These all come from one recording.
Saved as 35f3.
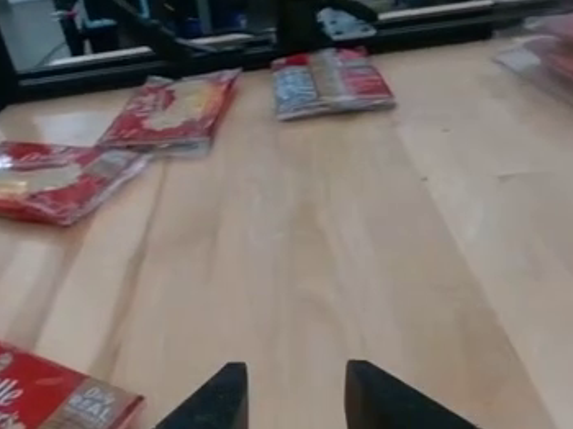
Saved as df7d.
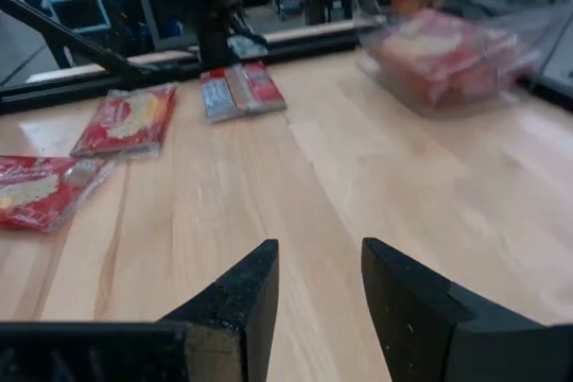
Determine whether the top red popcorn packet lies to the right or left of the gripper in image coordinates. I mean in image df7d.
left

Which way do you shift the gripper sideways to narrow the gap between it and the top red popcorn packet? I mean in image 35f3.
left

